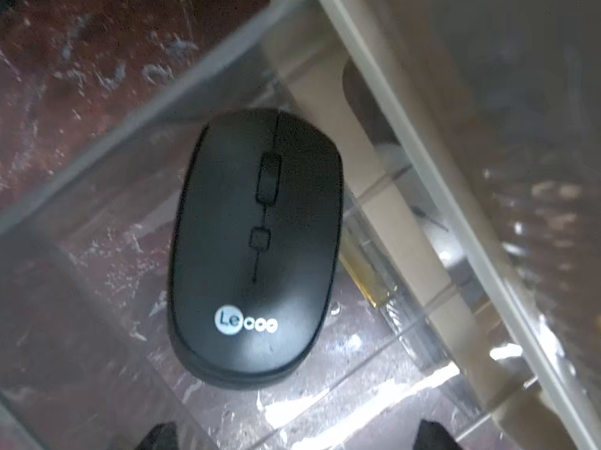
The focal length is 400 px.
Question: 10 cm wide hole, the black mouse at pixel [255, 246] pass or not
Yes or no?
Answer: yes

